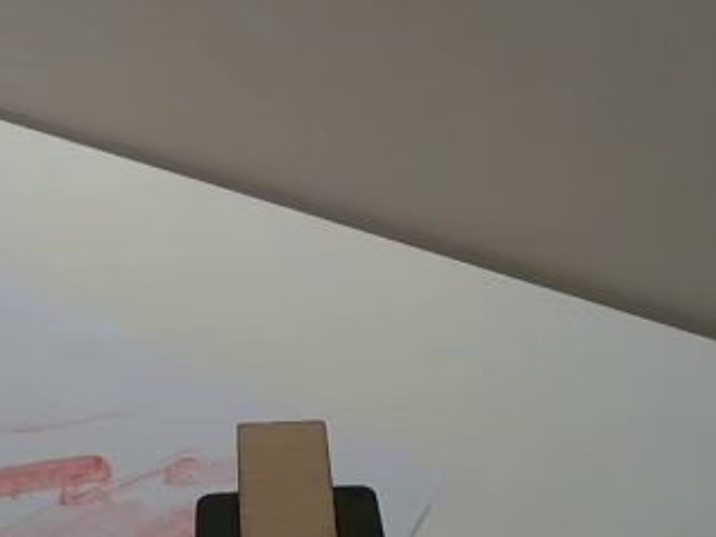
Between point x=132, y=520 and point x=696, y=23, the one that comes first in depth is point x=132, y=520.
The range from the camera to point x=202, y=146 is 0.45 m.
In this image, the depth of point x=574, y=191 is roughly 0.39 m.
